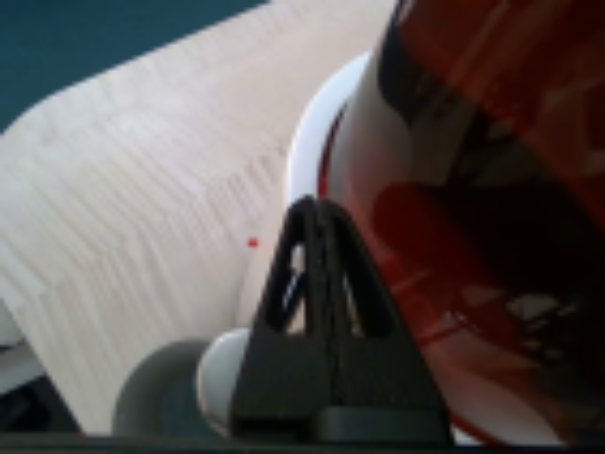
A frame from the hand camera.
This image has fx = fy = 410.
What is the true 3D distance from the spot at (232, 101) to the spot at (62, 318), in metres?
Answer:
0.284
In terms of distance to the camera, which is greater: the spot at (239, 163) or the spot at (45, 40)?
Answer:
spot at (45, 40)
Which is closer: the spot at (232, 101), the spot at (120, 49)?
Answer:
spot at (232, 101)
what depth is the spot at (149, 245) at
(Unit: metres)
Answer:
0.368
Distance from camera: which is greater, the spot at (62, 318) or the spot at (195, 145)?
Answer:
spot at (195, 145)
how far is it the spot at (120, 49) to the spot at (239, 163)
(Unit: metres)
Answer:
0.616
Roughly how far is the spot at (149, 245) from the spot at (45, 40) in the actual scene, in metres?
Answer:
0.720
